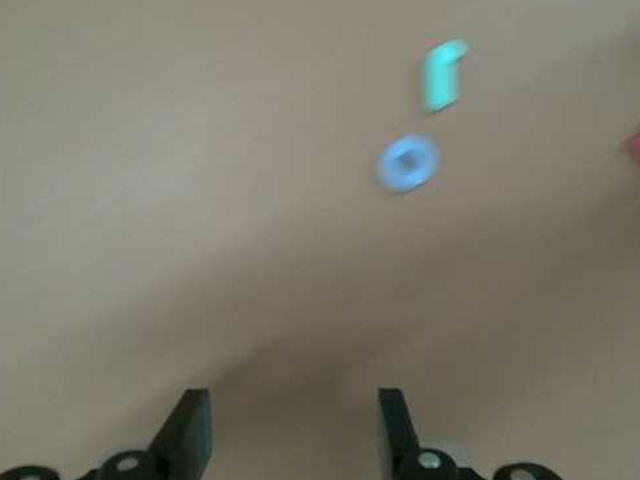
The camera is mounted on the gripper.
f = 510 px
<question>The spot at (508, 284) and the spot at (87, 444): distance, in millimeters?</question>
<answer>221 mm or so.</answer>
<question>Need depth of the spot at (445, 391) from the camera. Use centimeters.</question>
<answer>About 26.5 cm.</answer>
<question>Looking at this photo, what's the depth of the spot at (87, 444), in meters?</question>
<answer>That's 0.232 m.</answer>
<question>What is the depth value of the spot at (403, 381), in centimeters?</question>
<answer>26.0 cm.</answer>
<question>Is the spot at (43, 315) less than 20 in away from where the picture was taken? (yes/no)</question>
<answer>Yes</answer>
